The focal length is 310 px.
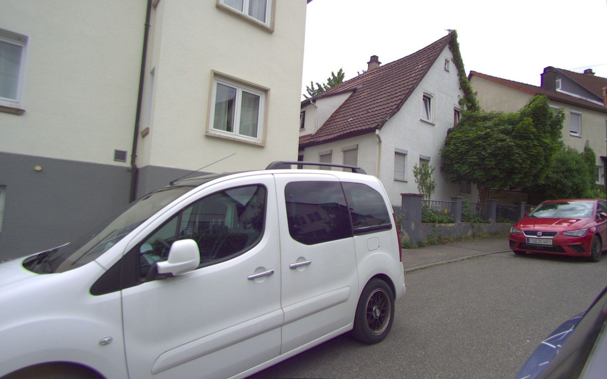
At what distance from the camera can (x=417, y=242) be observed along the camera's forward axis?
9.67 metres

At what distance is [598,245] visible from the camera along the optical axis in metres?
7.11

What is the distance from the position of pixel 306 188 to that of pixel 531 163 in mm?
11574

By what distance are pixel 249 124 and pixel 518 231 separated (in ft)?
24.1

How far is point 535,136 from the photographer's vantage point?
1129 cm

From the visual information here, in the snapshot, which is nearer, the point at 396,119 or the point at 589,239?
the point at 589,239

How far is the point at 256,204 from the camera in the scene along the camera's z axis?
257cm

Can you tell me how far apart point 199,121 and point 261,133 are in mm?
1556

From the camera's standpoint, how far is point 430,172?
35.4 feet

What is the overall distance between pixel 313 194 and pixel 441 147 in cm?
1176

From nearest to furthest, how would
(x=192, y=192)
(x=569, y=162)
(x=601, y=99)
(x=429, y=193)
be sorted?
(x=192, y=192)
(x=429, y=193)
(x=569, y=162)
(x=601, y=99)

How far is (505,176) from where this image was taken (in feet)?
38.1

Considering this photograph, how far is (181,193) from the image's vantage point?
7.23 feet

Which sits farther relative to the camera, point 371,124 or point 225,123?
point 371,124

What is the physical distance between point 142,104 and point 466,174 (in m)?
11.2

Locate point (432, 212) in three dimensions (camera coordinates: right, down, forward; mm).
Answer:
(4422, 861, 10451)

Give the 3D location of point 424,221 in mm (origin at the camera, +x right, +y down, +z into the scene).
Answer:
(3984, 1100, 9979)

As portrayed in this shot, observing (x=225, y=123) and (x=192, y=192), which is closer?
(x=192, y=192)

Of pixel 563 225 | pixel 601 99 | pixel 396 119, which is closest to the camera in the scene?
pixel 563 225

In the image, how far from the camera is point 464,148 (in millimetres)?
11881

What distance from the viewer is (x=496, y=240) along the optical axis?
410 inches

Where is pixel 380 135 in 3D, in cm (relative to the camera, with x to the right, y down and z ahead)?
(284, -169, 1095)

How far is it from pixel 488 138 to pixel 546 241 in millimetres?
5273
